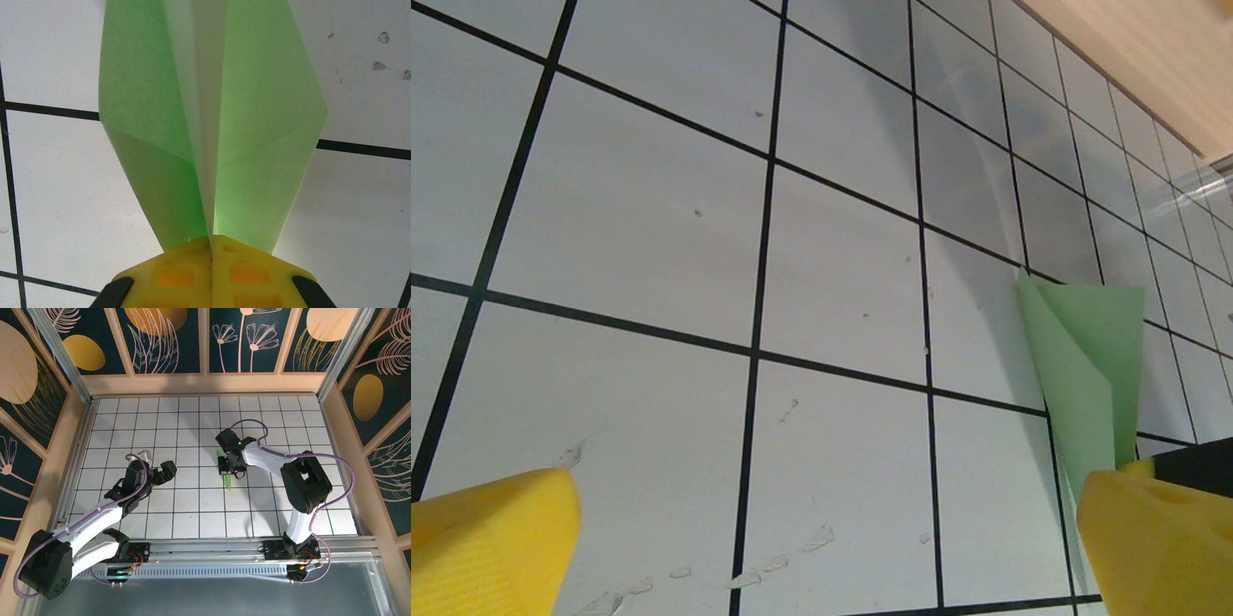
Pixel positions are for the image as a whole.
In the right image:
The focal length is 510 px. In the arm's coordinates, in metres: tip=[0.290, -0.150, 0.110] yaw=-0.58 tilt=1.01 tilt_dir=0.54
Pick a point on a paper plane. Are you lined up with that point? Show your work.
Paper plane: pixel (1085, 361)
Spot straight below the gripper: (652, 509)
Gap right in the image ≈ 0.216 m
Gap up in the image ≈ 0.079 m
Image right, in the arm's axes = (cos(yaw), sin(yaw)) = (cos(-0.58), sin(-0.58)) = (0.836, -0.548)
Image up, in the arm's axes = (-sin(yaw), cos(yaw)) = (0.548, 0.836)
Move = gap right · image right + gap up · image up = 0.216 · (0.836, -0.548) + 0.079 · (0.548, 0.836) = (0.224, -0.052) m
Target = tip + move = (0.290, -0.150) + (0.224, -0.052) = (0.514, -0.202) m
Distance to move = √(0.224² + (-0.052)²) = 0.230 m
Lined up (within 0.02 m)? 0.230 ≥ 0.02, so no
